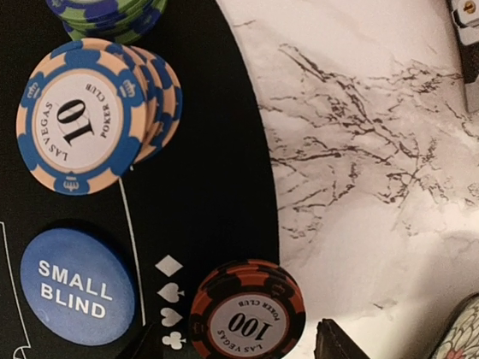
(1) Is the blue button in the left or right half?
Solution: left
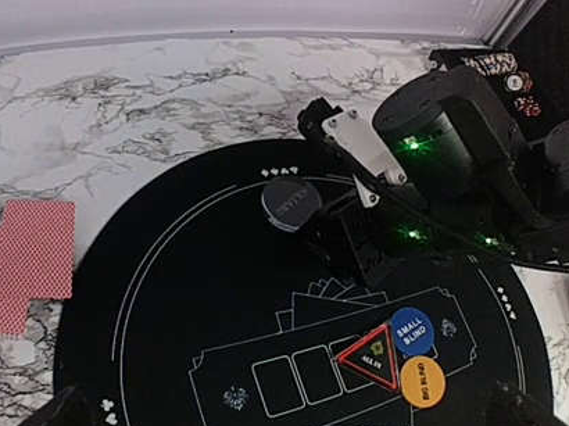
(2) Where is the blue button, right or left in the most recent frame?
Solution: right
